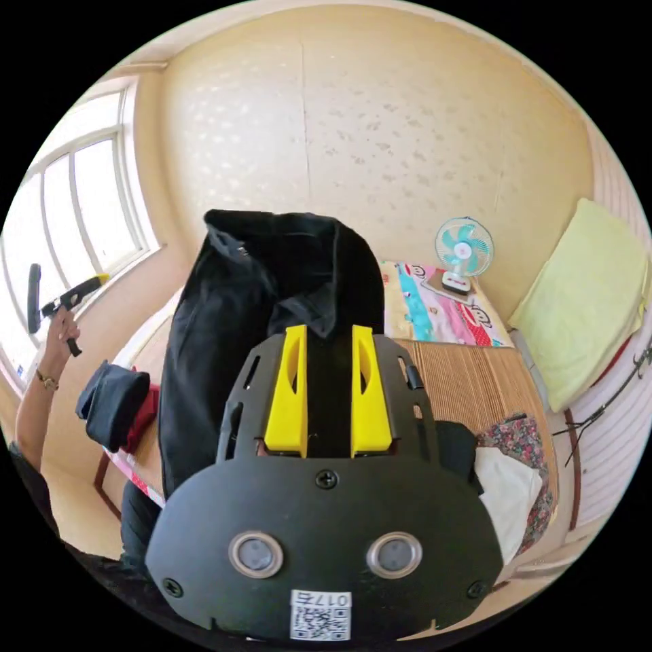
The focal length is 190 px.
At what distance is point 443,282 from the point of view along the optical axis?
1.164 m

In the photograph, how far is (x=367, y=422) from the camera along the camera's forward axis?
2.57 inches

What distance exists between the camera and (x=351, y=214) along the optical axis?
1.213m

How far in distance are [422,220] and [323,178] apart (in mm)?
763

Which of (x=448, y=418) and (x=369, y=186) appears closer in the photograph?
(x=448, y=418)

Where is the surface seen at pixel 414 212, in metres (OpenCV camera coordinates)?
(0.627, -0.853, 1.115)

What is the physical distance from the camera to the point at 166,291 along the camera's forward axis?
4.640 ft

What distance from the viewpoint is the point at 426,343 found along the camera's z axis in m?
0.817

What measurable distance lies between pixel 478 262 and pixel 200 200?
2.205 meters

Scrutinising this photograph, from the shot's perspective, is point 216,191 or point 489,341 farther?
point 216,191

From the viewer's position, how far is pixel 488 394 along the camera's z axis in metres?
0.601

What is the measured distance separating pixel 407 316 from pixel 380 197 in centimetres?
86.6

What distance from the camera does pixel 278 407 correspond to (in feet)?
0.229

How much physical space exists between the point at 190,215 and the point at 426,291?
208.2 cm

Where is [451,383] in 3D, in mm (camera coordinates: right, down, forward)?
(508, 206, 659)

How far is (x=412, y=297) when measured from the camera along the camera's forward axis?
1.068 meters

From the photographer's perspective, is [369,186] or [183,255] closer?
[369,186]

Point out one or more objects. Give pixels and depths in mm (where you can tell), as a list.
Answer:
- window (73, 197)
- pants (258, 305)
- small fan (464, 251): 968 mm
